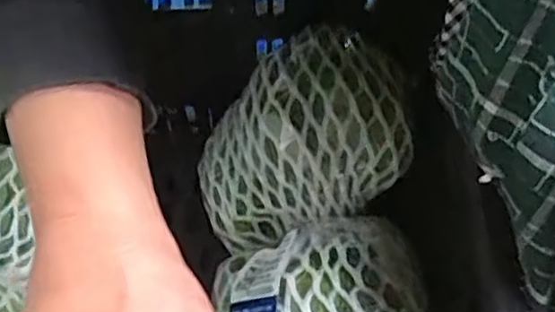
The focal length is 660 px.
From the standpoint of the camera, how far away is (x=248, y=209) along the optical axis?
407 millimetres

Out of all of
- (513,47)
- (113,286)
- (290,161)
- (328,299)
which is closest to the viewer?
(113,286)

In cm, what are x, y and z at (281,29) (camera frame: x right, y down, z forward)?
(0.3, -7.4, 38.6)

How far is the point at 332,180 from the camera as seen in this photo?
36.3 cm

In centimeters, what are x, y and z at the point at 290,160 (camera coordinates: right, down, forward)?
(0.7, 0.3, 36.8)

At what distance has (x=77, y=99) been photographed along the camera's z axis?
216 mm

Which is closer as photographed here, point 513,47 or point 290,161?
point 513,47

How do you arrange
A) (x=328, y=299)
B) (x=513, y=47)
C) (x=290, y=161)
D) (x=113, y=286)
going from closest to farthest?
1. (x=113, y=286)
2. (x=513, y=47)
3. (x=328, y=299)
4. (x=290, y=161)

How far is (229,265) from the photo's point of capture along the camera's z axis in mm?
405

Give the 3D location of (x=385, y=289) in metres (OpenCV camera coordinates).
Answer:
(0.055, 0.068, 0.337)

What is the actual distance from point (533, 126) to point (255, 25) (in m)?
0.20

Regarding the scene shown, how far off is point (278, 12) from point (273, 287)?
152 mm

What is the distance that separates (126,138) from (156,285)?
5.6 centimetres

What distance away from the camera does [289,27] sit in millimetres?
385

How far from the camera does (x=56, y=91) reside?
21.4 cm

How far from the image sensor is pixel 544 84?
0.685ft

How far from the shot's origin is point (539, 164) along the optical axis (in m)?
0.22

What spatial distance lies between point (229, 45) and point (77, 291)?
9.11 inches

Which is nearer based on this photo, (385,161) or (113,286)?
(113,286)

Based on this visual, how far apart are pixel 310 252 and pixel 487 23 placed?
0.565 ft

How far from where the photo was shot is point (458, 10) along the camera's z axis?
0.754ft

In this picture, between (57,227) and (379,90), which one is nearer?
(57,227)
